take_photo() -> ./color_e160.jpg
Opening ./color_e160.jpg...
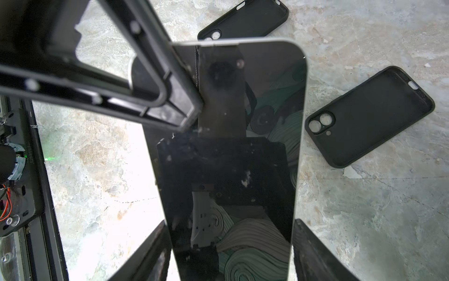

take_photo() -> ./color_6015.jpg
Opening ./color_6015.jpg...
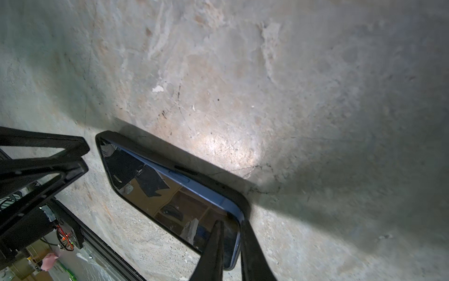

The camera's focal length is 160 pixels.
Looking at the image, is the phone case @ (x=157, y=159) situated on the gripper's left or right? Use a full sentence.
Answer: To center on the phone case @ (x=157, y=159), the arm must translate left.
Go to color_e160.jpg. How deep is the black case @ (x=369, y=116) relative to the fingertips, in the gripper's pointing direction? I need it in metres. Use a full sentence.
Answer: The gripper's remaining advance to be level with the black case @ (x=369, y=116) is 0.138 m.
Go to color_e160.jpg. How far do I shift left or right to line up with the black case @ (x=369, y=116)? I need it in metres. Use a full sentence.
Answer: Measured left/right from the fingertips, the black case @ (x=369, y=116) sits 0.188 m right.
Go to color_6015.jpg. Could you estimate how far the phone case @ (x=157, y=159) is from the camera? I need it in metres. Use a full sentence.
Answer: Along the camera's viewing axis, the phone case @ (x=157, y=159) is 0.125 m out.
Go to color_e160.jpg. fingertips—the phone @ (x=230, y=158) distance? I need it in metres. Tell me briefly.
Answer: Distance from the fingertips to the phone @ (x=230, y=158): 0.047 m.
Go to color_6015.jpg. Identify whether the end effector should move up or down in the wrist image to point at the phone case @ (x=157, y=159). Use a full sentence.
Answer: In the wrist camera frame, the gripper points at the phone case @ (x=157, y=159) by going up.
